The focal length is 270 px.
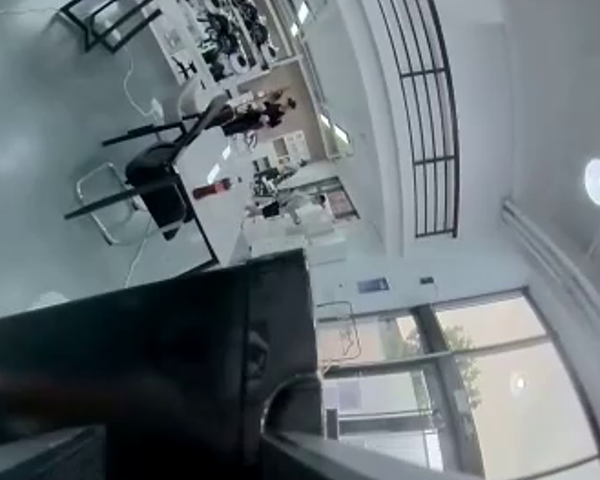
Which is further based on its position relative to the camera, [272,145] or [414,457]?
[272,145]

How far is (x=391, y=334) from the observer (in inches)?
169.95

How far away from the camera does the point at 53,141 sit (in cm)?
123.1

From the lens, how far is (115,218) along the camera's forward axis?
169.0 centimetres

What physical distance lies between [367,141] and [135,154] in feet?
13.03

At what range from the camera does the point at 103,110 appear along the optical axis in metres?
1.81

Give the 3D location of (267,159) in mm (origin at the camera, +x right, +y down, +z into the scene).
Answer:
(-949, -2591, 9080)

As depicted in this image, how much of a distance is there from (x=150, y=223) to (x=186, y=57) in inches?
169.07

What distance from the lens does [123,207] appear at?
1.81 m

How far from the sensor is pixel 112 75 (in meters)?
2.04

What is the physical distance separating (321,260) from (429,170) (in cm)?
243.1

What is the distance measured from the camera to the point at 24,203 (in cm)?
94.6

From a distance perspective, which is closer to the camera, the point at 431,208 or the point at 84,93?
the point at 84,93

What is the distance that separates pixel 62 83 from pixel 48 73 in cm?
13.2

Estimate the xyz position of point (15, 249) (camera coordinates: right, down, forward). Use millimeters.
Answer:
(-1290, -25, 838)

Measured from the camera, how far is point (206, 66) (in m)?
4.11

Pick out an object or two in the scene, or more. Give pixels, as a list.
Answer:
- dark door [108, 365]

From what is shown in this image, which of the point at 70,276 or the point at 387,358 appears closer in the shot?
the point at 70,276
